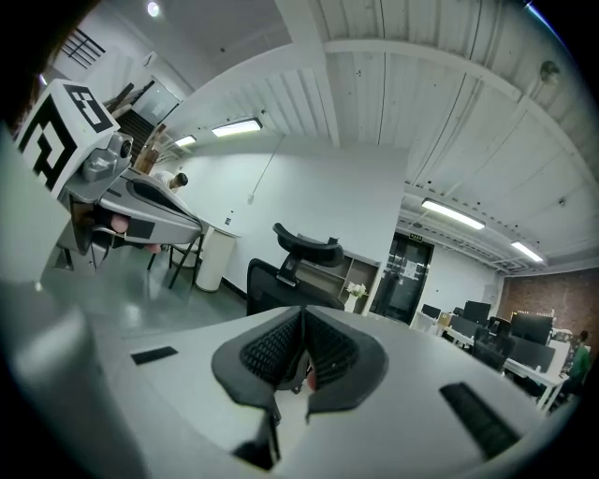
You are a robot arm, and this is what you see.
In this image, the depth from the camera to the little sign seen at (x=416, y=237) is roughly 3.08 m.
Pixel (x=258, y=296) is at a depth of 0.68 m.
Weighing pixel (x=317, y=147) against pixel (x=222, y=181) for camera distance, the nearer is pixel (x=317, y=147).
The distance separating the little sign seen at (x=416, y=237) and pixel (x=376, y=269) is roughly 2.89 m.
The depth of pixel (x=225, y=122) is 2.13 m.
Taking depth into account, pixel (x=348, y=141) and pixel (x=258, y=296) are 2.21 m apart.
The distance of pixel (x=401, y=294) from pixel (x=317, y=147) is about 4.23 m.
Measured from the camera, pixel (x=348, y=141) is 1.77 m away.
